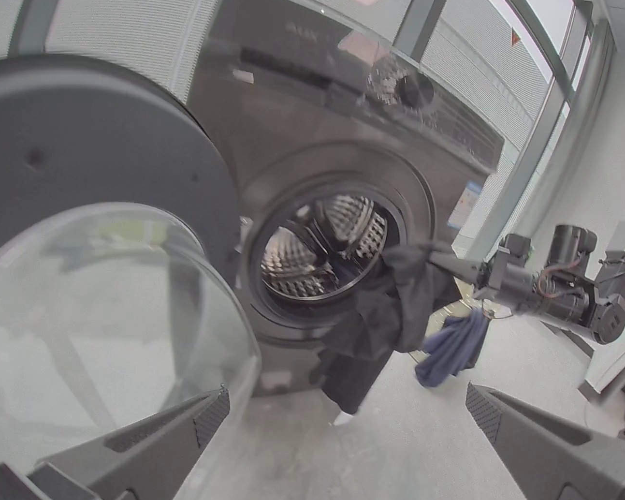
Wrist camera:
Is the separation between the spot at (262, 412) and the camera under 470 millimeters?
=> No
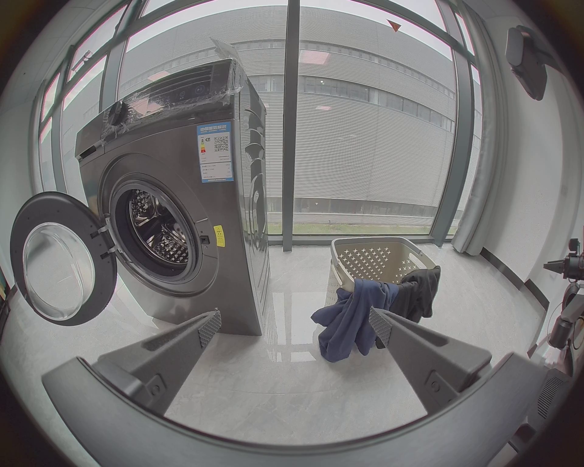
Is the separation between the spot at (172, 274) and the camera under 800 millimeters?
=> Yes
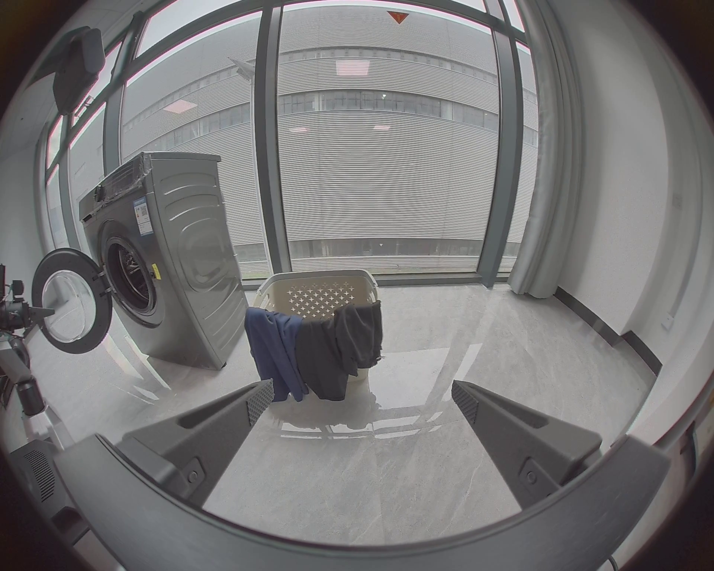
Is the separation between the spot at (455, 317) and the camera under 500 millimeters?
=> No
